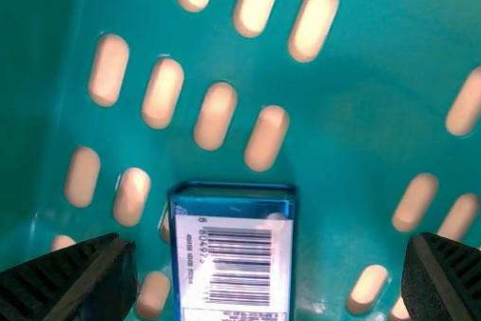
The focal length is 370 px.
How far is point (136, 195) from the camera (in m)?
0.129
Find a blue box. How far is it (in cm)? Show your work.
Pixel: (236, 298)
Edges: (175, 295), (293, 295)
Span in the image = 293 − 175 = 118 px
True span ≈ 3.8 cm
Depth = focal length × true span ÷ span in the image = 370 × 3.8 ÷ 118 = 11.9 cm
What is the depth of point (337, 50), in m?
0.115
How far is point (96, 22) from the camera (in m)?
0.111
